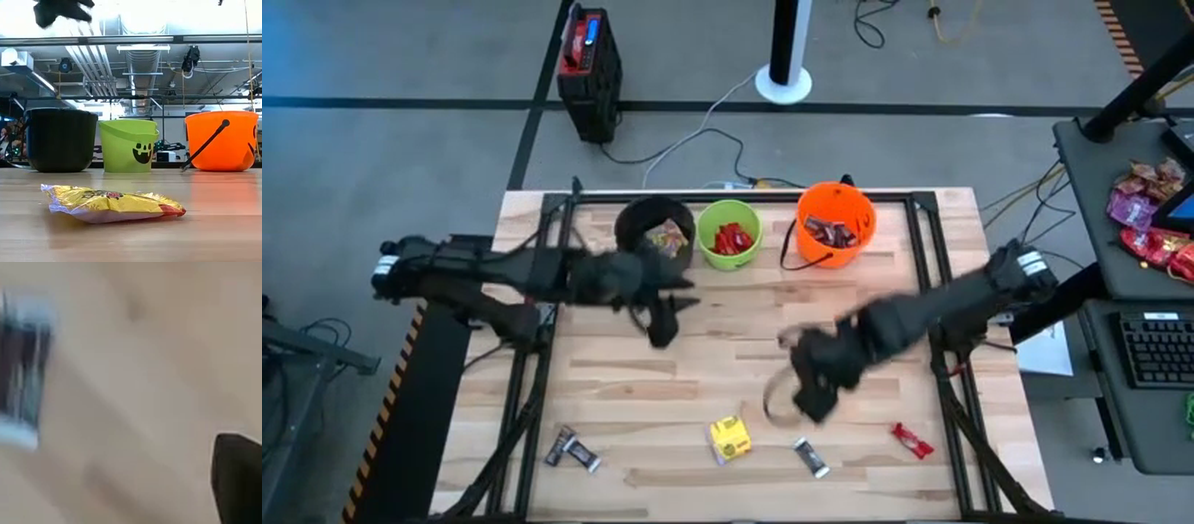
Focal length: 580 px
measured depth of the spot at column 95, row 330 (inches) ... 11.2
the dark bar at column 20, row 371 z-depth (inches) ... 11.7
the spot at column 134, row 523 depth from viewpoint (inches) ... 13.0
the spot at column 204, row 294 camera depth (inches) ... 10.6
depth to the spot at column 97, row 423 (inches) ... 12.0
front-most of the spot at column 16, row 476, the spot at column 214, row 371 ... spot at column 214, row 371
